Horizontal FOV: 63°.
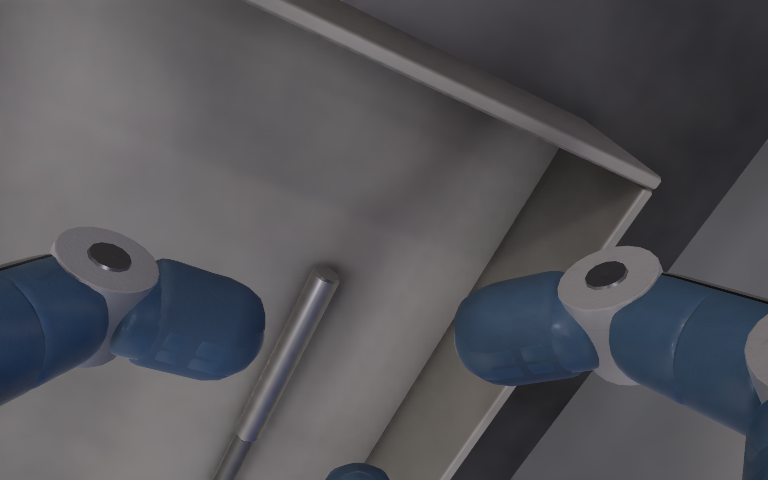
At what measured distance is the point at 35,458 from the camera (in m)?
0.24

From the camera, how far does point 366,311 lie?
226 mm

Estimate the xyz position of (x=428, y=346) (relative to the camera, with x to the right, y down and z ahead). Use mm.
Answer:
(17, 40, 238)

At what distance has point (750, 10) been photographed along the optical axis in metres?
0.20

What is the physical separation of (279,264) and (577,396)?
49.2 centimetres

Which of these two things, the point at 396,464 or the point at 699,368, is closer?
the point at 699,368

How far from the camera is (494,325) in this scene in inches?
4.12

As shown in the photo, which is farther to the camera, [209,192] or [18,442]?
[18,442]

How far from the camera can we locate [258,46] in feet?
0.58

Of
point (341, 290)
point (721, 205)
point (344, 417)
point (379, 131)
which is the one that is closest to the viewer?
point (379, 131)

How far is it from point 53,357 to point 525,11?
15.9 centimetres

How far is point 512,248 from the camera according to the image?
8.41 inches

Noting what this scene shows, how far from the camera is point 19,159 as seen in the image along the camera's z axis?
0.18 metres

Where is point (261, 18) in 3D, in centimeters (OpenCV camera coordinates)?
(-3.4, -6.1, 17.4)

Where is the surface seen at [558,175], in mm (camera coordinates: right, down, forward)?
(56, -21, 203)

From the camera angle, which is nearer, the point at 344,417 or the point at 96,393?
the point at 96,393

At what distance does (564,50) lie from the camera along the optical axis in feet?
0.64

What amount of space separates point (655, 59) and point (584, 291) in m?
0.13

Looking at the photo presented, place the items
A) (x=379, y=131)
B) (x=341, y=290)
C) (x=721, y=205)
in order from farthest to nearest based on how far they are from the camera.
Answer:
(x=721, y=205)
(x=341, y=290)
(x=379, y=131)

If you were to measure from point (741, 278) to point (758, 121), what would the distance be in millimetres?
327

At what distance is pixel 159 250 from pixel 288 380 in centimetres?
6.6

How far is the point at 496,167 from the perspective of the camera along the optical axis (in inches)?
8.11
